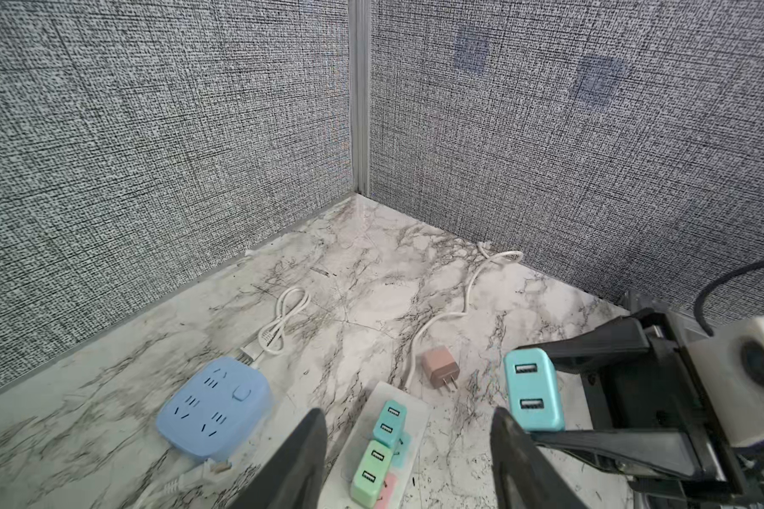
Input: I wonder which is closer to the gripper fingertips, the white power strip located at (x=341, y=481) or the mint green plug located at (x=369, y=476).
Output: The mint green plug
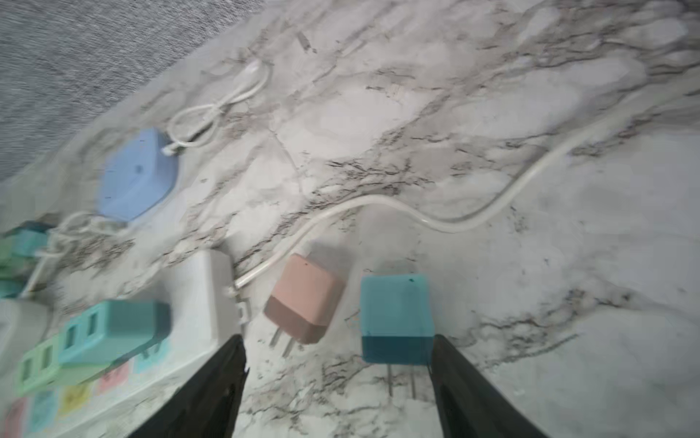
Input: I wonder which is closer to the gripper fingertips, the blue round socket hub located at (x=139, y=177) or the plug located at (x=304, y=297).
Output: The plug
